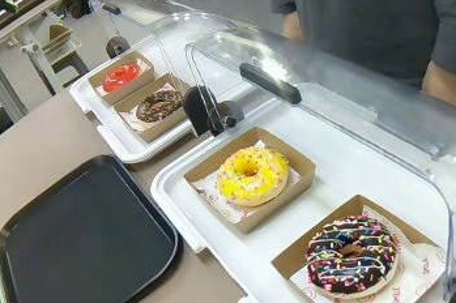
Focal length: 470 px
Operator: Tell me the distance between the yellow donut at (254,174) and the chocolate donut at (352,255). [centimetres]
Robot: 19.9
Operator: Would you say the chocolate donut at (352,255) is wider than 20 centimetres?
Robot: nope
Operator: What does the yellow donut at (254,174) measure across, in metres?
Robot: 0.091
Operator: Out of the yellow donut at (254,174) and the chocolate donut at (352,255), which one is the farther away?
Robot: yellow donut
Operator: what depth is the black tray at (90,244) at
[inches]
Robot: 25.0
